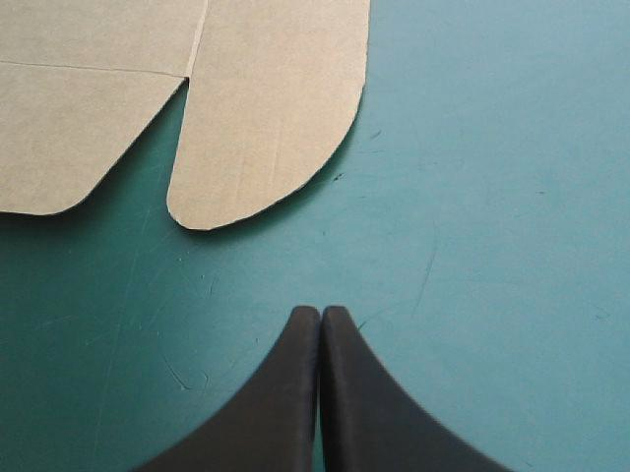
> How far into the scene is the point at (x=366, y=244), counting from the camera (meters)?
roughly 0.225 meters
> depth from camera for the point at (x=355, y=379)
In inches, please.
roughly 3.3 inches
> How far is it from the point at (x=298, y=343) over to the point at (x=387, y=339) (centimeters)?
roughly 11.8 centimeters
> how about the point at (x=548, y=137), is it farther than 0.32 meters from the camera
nope
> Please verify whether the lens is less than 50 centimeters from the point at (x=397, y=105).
yep
